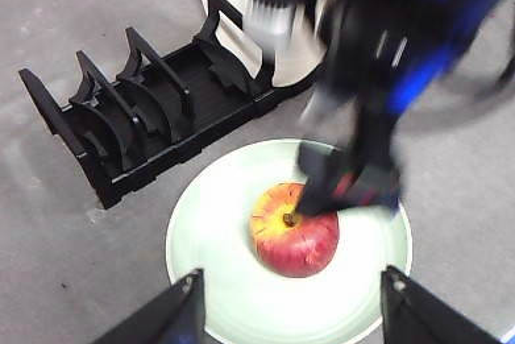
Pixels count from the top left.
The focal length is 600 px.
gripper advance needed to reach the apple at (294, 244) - 28.4 centimetres
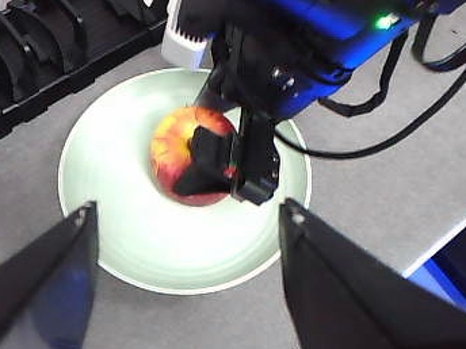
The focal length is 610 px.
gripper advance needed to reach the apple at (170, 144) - 29.8 centimetres
